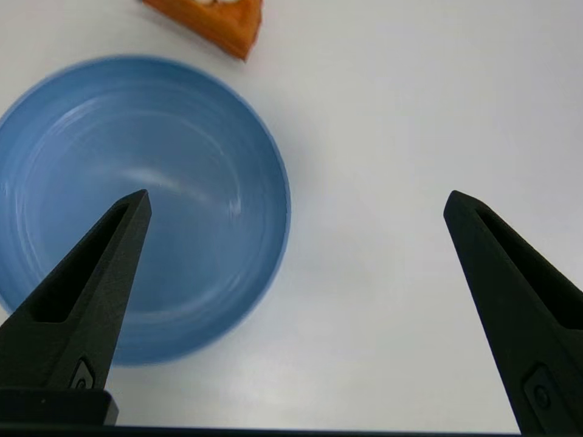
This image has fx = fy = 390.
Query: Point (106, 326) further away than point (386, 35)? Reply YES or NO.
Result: NO
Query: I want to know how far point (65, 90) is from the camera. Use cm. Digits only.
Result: 26.8
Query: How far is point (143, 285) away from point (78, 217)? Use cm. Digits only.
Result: 6.9
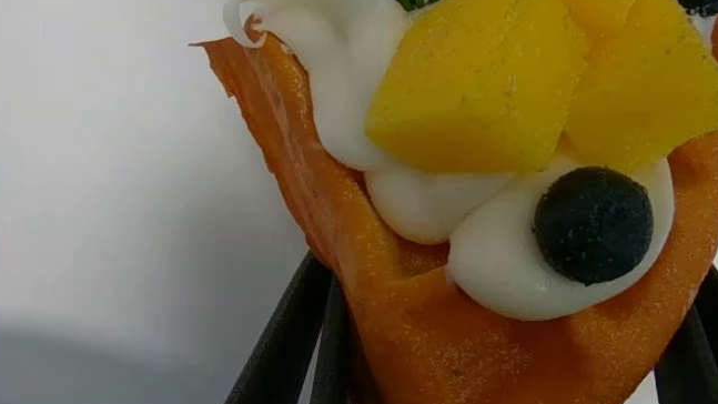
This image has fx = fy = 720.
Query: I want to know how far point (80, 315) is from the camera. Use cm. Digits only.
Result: 16.5
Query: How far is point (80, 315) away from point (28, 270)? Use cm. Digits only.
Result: 1.5
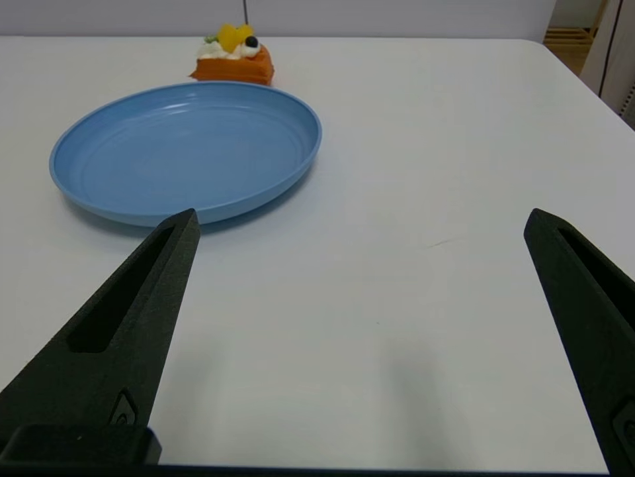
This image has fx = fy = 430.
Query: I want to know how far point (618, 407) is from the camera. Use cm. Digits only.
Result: 8.2
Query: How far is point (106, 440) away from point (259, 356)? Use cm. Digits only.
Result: 14.1
